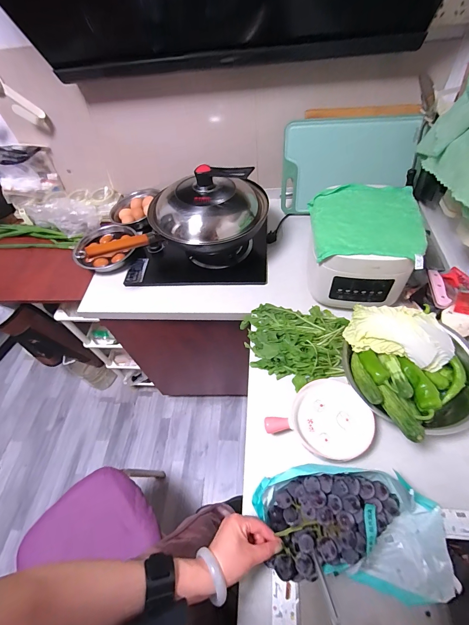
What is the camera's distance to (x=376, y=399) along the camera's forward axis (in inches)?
20.45

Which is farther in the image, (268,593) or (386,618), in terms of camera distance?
(386,618)

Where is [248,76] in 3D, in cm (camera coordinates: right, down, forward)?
(3.7, -60.9, 75.0)

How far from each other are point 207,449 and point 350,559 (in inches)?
37.33

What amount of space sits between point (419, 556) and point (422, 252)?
52.9cm

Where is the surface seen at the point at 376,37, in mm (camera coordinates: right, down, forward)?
(316, -615, 650)

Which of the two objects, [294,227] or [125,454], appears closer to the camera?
[294,227]

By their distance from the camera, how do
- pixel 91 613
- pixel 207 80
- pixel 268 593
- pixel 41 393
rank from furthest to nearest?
pixel 41 393, pixel 207 80, pixel 268 593, pixel 91 613

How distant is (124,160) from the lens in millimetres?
1018

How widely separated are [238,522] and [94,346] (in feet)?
2.87

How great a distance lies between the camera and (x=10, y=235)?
101.8 cm

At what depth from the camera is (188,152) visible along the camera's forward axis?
3.361 feet

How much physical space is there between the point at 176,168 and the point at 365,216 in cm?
73.9

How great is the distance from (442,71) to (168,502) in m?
1.65

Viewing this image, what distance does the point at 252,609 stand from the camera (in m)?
0.46

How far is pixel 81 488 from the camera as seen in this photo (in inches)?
32.37

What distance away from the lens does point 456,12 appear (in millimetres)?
643

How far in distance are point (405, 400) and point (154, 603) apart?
0.49m

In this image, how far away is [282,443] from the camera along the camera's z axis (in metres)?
0.59

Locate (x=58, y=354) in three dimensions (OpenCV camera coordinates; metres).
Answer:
(-0.742, 0.178, 1.227)

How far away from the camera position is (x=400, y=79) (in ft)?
2.46

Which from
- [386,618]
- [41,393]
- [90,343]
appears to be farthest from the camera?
[41,393]

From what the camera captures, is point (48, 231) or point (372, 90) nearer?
point (372, 90)
